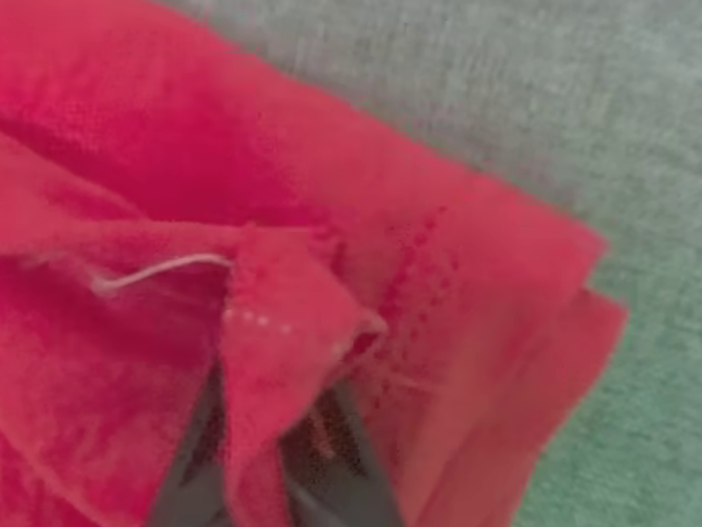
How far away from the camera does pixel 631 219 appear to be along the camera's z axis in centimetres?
10.5

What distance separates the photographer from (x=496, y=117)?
0.340 feet

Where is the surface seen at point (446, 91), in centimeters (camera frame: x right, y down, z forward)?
(1.2, -2.2, 10.4)

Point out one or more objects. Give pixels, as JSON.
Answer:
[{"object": "red hem", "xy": [289, 292]}]

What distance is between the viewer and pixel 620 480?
111 millimetres

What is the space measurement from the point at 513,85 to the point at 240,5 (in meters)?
0.037

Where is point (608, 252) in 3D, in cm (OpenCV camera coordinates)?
(3.2, -0.1, 10.5)

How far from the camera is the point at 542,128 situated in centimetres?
10.4

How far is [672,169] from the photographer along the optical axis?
104mm

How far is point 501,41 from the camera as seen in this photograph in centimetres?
10.2

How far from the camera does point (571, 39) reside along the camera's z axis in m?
0.102

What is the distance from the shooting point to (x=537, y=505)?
0.113 meters
